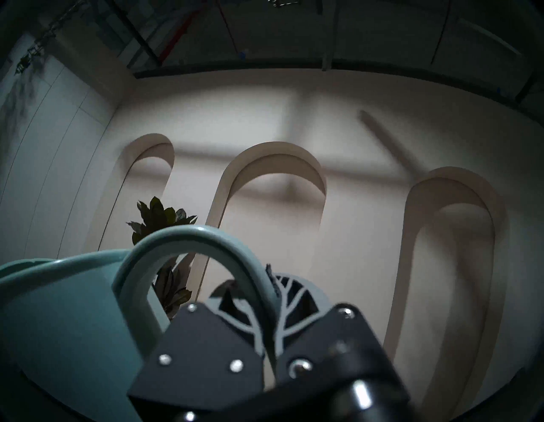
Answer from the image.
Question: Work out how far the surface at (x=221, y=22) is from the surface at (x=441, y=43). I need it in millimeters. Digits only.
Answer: 3775

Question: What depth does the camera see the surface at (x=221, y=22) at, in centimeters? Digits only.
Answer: 336.8

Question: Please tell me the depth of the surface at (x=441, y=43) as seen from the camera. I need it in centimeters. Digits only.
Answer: 217.0

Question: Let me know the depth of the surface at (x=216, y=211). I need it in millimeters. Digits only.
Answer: 1627

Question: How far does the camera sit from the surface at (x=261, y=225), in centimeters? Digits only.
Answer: 161.5

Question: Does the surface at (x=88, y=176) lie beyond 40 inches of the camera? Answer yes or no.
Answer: Yes.

